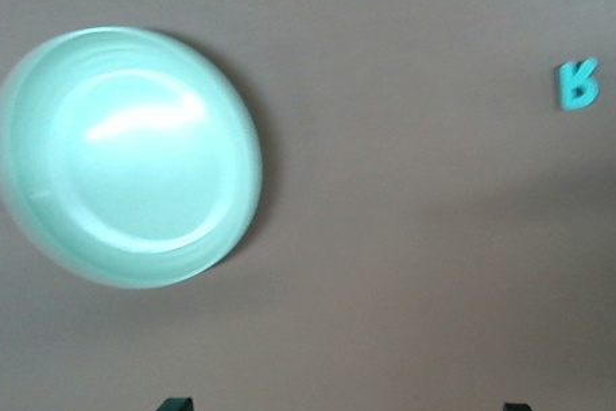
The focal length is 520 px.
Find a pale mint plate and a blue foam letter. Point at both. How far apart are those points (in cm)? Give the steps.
Pale mint plate: at (127, 151), depth ≈ 41.5 cm
Blue foam letter: at (576, 84), depth ≈ 39.9 cm
Difference across the image ≈ 35.6 cm
Depth difference = 41.5 - 39.9 = 1.6 cm
Distance = √(difference across the image² + depth difference²) = √(35.6² + 1.6²) = 35.6 cm
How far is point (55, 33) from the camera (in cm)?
39.5
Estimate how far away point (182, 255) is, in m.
0.43
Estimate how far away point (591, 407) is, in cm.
48.4
